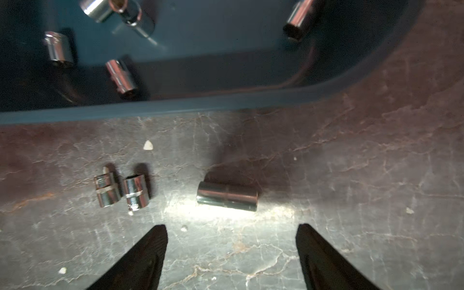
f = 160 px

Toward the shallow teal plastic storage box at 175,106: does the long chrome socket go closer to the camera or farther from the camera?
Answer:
Closer.
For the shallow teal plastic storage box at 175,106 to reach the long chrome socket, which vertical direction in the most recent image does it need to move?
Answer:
Down.
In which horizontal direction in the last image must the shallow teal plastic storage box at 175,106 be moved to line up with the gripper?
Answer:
Right.
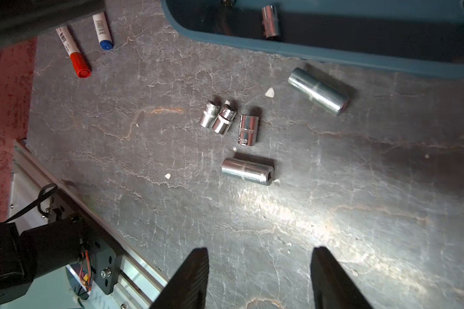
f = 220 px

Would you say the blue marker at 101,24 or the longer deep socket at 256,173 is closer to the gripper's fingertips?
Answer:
The longer deep socket.
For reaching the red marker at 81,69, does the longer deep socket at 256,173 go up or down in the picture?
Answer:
Up.
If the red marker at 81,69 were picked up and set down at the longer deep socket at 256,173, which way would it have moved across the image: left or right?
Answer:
Right.
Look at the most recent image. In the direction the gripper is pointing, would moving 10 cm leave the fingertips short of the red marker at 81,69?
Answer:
Yes.
